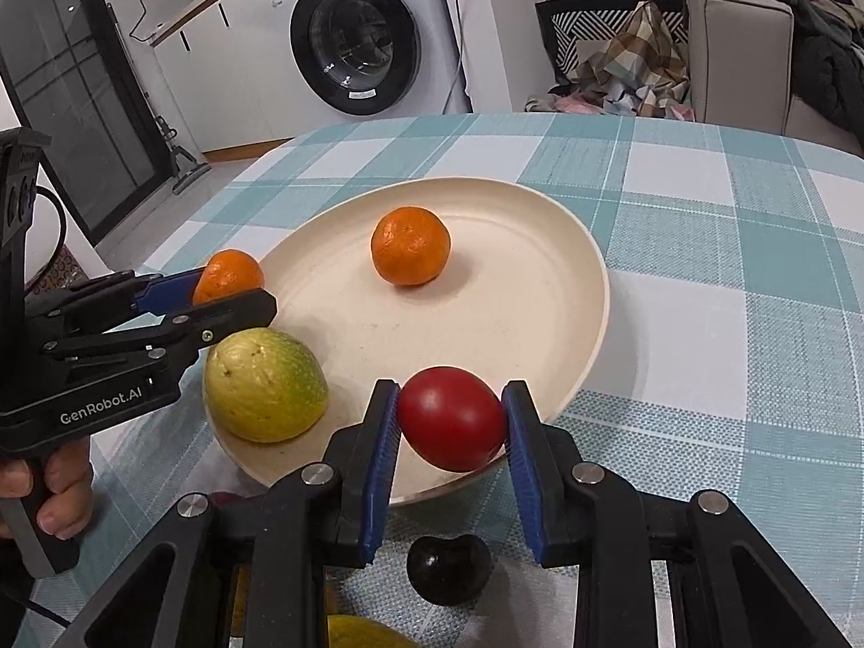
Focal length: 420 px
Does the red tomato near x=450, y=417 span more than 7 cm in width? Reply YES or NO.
NO
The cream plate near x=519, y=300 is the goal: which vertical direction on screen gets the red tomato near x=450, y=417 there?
Up
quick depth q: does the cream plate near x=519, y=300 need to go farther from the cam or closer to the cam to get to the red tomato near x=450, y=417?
Closer
